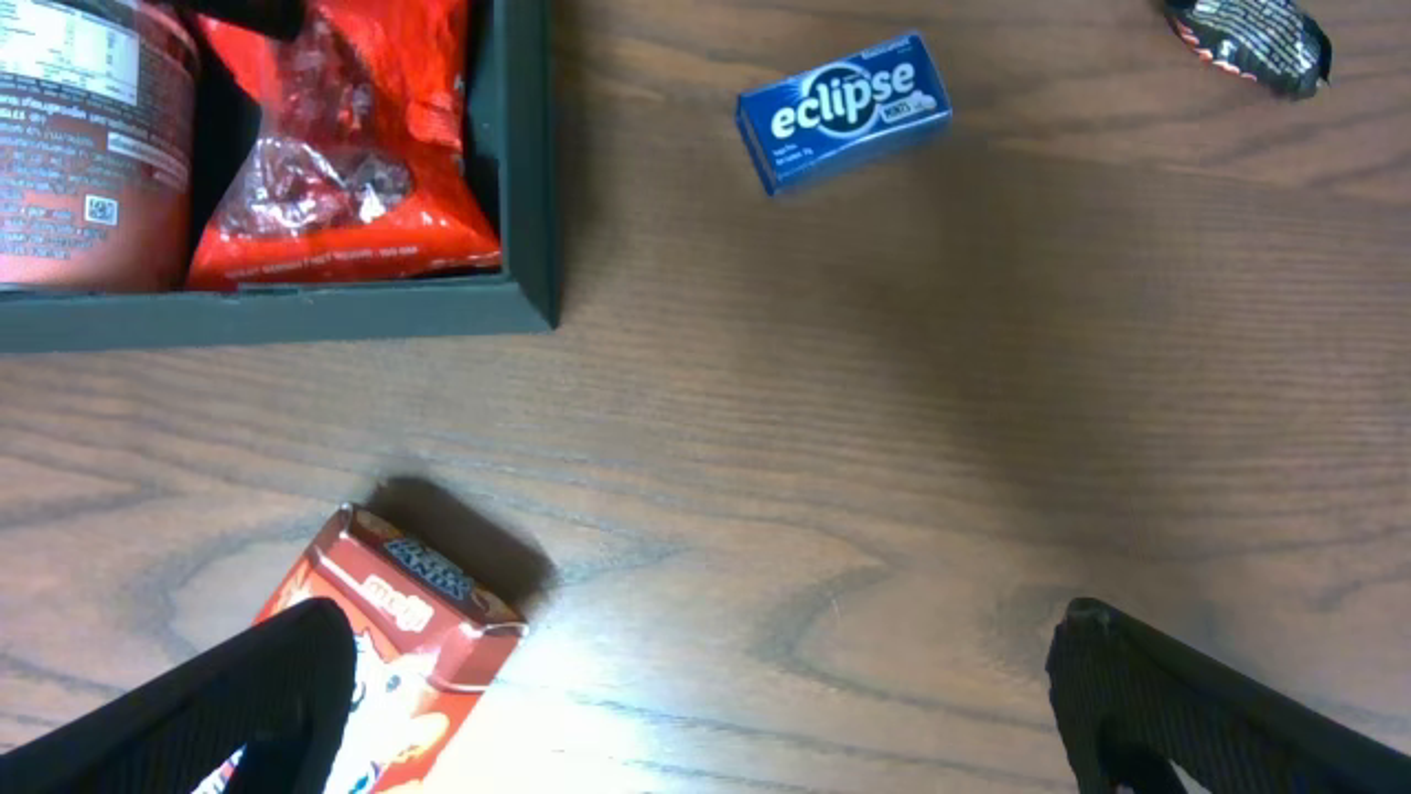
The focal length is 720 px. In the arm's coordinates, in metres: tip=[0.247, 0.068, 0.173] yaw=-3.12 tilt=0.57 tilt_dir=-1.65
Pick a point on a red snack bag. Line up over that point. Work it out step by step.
Red snack bag: at (345, 208)
Where the gripper would land: (670, 550)
Offset right in the picture ≈ -0.109 m
Offset up in the picture ≈ 0.112 m
Picture right, in the arm's axes = (cos(yaw), sin(yaw)) = (cos(-3.12), sin(-3.12)) = (-1.000, -0.022)
Picture up, in the arm's axes = (-sin(yaw), cos(yaw)) = (0.022, -1.000)
Move = offset right × picture right + offset up × picture up = -0.109 × (-1.000, -0.022) + 0.112 × (0.022, -1.000) = (0.111, -0.110) m
Target = tip + move = (0.247, 0.068) + (0.111, -0.110) = (0.358, -0.042) m
Distance to move = √(0.111² + (-0.110)²) = 0.156 m
Already lined up (within 0.02 m)? 0.156 ≥ 0.02, so no
